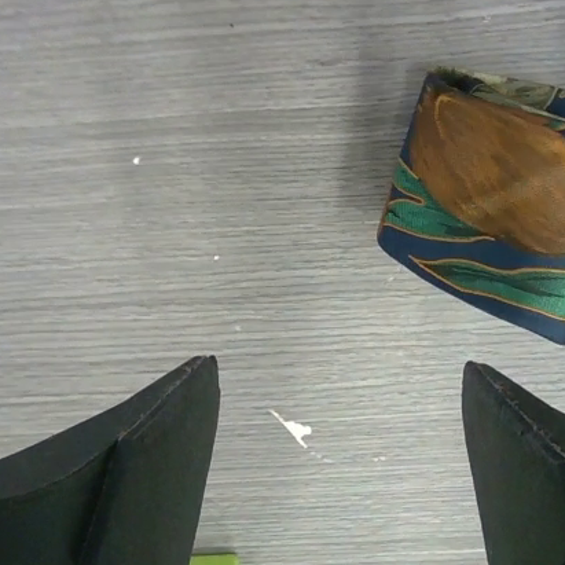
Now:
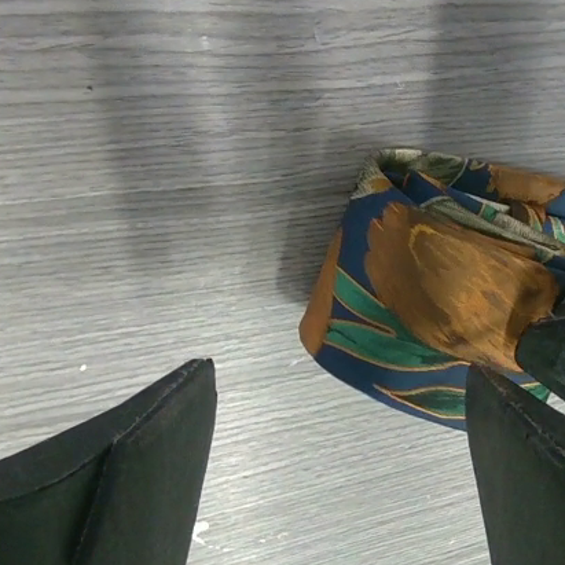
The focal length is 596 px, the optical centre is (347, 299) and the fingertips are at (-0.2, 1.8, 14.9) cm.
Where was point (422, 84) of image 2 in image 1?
[509, 17]
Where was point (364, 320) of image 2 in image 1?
[406, 195]
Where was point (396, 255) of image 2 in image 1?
[428, 130]
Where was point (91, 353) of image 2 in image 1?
[222, 246]
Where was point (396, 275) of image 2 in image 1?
[427, 149]
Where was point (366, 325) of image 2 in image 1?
[406, 198]
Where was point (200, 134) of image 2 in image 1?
[312, 62]
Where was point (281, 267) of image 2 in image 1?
[377, 184]
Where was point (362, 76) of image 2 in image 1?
[449, 11]
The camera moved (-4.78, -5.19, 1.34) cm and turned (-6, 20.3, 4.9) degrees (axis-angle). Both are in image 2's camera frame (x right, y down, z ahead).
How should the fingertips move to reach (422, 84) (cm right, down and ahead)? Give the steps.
Same point in image 1: (509, 17)
Lens distortion: small
With the camera's turn undone = (509, 17) rotated by (6, -20.3, -4.9) degrees = (269, -60)
Disparity in x = 269 - 422 = -153 px
Pixels from centre = 269 - 347 = -78 px
Depth = (focal length * move right - pixels from centre * move ahead) / disparity = (596 * (-4.78) - (-78) * 1.34) / (-153) = (-2848.88 - (-104.52)) / (-153) = -2744.36 / (-153) = 17.9 cm
Right of the camera = (x - centre x) * depth / focal length = (422 - 347) * 17.9 / 596 = 2.3 cm
Down from the camera = (y - centre y) * depth / focal length = (84 - 299) * 17.9 / 596 = -6.5 cm
Offset = (right, down, depth) - fingertips = (2.3, -6.5, 17.9) - (-0.2, 1.8, 14.9) = (2.5, -8.3, 3.0) cm
Between the fingers? no
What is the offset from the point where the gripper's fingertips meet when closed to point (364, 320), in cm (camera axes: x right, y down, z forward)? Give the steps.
Same point in image 1: (406, 195)
Lens distortion: small
With the camera's turn undone = (406, 195) rotated by (6, -20.3, -4.9) degrees = (177, 129)
Disparity in y = 129 - 320 = -191 px
Pixels from centre = 129 - 299 = -170 px
Depth = (focal length * move down - pixels from centre * move ahead) / disparity = (596 * (-5.19) - (-170) * 1.34) / (-191) = (-3093.24 - (-227.8)) / (-191) = -2865.44 / (-191) = 15.0 cm
Right of the camera = (x - centre x) * depth / focal length = (364 - 347) * 15.0 / 596 = 0.4 cm
Down from the camera = (y - centre y) * depth / focal length = (320 - 299) * 15.0 / 596 = 0.5 cm
Offset = (right, down, depth) - fingertips = (0.4, 0.5, 15.0) - (-0.2, 1.8, 14.9) = (0.6, -1.3, 0.1) cm
Between the fingers? maybe
